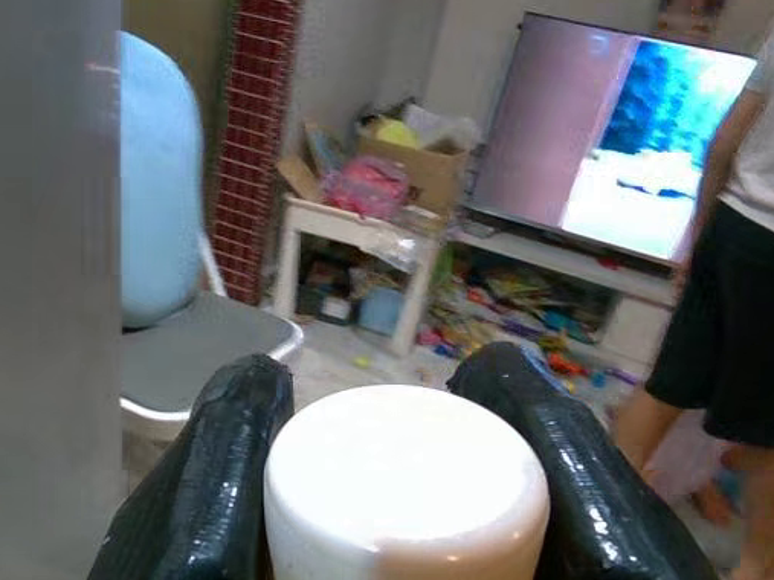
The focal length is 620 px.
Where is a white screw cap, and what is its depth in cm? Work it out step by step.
Pixel: (406, 516)
Edge pixels: (267, 539), (542, 539)
Size in pixels = 542 − 267 = 275 px
Physical size ≈ 2.7 cm
Depth = focal length × physical size / size in pixels = 620 × 2.7 / 275 = 6.1 cm
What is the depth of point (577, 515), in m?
0.061
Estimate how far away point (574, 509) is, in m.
0.061
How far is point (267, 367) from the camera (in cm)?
8.9
